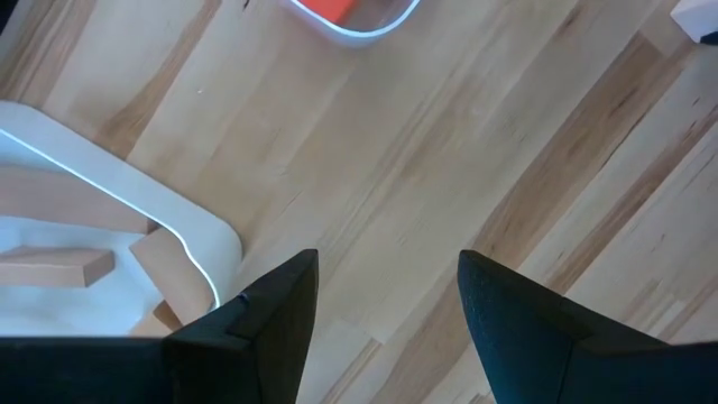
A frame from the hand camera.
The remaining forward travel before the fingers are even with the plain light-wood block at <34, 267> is 0.095 m.
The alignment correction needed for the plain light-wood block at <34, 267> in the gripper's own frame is 0.209 m to the left and 0.055 m down.
